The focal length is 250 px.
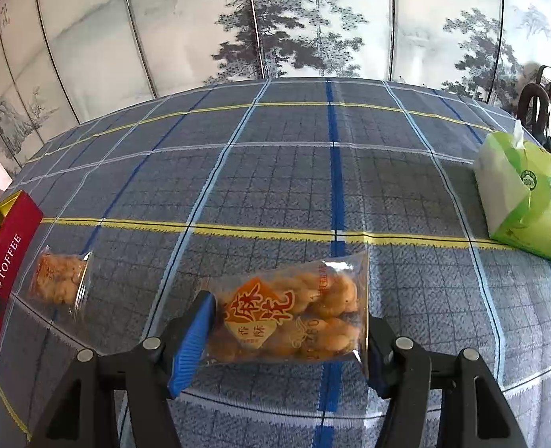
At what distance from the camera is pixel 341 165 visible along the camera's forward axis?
199mm

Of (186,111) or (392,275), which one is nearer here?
(392,275)

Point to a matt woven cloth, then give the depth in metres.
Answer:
[282, 177], 0.195 metres

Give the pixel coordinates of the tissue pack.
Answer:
(536, 209)

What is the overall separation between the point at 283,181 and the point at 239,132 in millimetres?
106

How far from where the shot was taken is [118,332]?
120 millimetres

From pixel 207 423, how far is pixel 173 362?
0.182ft

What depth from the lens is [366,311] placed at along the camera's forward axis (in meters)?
0.084

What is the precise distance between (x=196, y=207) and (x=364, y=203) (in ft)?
0.417

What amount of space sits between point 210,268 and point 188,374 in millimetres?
79

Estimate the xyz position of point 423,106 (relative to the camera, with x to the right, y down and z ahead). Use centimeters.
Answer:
(22.1, -17.8, 28.7)

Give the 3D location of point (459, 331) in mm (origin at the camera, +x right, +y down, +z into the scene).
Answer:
(104, 59, 98)

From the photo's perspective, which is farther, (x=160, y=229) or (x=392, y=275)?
(x=160, y=229)

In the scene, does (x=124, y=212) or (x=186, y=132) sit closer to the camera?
(x=124, y=212)

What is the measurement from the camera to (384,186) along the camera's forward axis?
0.178 metres

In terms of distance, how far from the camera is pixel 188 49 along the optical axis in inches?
27.78

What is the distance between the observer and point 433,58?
633 mm

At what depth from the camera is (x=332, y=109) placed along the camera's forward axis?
0.278 m

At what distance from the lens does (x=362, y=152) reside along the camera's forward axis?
0.689 ft
